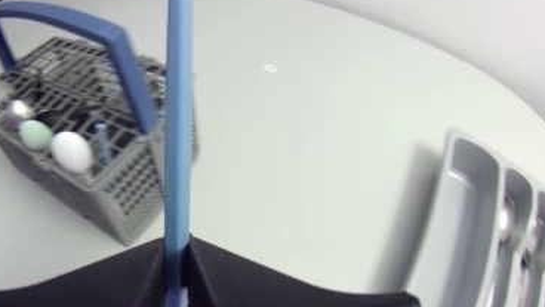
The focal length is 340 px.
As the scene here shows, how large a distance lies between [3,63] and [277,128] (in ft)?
1.130

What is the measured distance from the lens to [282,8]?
0.632 m

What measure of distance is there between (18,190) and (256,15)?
507 millimetres

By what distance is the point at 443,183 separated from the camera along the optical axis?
13.04 inches

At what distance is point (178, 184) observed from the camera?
88mm

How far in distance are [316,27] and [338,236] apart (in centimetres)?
40.1

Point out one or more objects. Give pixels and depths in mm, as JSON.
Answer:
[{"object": "skinny blue utensil", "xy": [175, 83], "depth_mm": 87}]

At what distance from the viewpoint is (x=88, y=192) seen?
21.7cm

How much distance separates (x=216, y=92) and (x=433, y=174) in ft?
1.040

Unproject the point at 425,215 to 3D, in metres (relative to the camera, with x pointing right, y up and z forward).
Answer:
(0.188, -0.071, 0.371)

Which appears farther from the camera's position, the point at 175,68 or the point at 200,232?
the point at 200,232

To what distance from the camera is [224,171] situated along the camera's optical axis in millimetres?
382

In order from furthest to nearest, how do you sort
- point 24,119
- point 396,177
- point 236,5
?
point 236,5
point 396,177
point 24,119

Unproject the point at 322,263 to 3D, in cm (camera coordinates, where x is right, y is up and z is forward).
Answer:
(5.4, -10.8, 32.6)

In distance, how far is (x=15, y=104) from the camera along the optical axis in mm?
225

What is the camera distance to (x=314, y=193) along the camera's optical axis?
37.6 centimetres

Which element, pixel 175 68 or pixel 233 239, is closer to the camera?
pixel 175 68

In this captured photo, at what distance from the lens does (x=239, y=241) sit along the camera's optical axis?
0.332 meters
